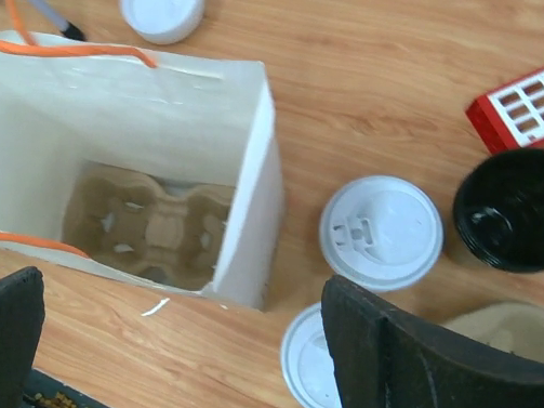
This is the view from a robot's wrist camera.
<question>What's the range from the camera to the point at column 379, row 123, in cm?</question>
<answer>49.8 cm</answer>
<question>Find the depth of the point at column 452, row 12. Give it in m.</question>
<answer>0.521 m</answer>
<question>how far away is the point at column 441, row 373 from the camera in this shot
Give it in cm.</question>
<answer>7.7 cm</answer>
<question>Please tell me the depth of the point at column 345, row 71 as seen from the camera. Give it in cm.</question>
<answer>51.5 cm</answer>
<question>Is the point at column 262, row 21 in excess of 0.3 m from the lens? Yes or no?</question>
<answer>yes</answer>
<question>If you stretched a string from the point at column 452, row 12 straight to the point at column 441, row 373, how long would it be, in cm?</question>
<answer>52.2 cm</answer>
